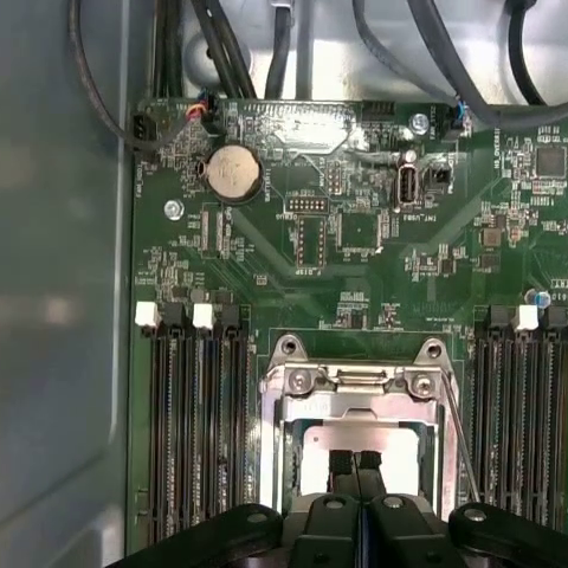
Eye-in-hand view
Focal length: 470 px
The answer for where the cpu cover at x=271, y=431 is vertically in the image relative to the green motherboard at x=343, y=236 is down.
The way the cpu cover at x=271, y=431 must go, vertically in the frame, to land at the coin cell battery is up.
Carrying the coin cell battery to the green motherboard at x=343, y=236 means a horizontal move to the right in the frame.
